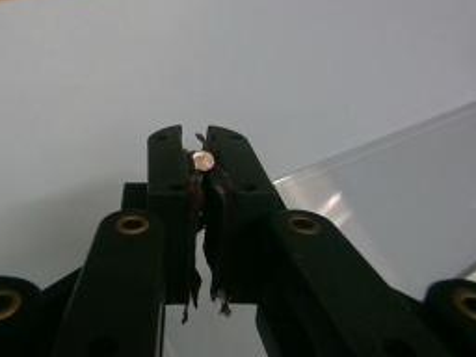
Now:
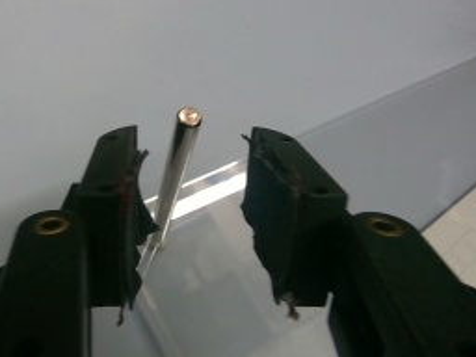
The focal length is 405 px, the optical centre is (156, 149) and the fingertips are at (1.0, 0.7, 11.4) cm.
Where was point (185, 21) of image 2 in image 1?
[213, 33]
